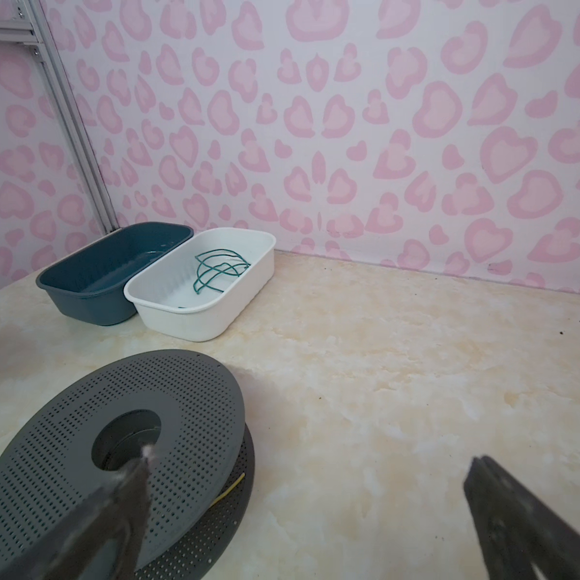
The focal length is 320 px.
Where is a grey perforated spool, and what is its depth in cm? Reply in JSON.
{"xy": [44, 476], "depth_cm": 25.1}
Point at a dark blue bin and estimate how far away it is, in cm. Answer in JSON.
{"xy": [82, 282], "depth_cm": 58.3}
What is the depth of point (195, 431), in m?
0.277
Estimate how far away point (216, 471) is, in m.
0.249
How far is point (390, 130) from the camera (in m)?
0.536
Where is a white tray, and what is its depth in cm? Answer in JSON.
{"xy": [189, 315], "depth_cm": 42.7}
